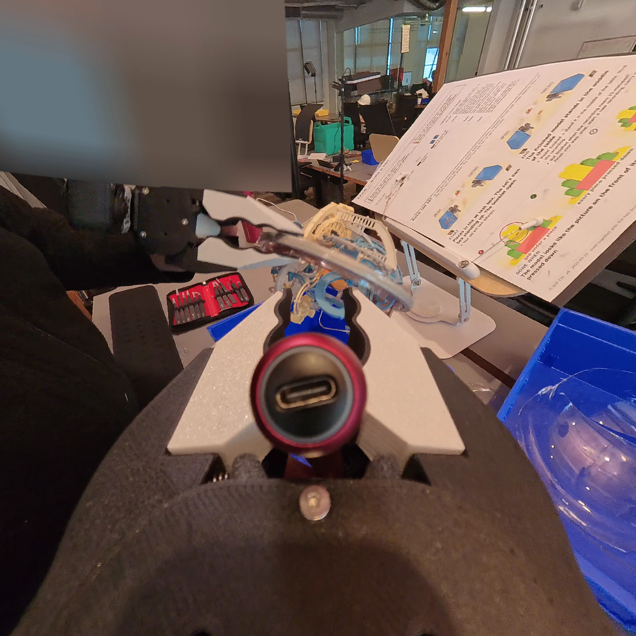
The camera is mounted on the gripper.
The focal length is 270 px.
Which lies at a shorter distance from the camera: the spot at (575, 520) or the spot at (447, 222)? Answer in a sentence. The spot at (575, 520) is the nearer one.
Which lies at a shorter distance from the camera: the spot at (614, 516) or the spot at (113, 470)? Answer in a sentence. The spot at (113, 470) is the nearer one.
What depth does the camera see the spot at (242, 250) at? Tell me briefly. Approximately 271 mm.
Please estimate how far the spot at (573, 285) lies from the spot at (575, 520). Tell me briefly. Somewhere around 237 mm.
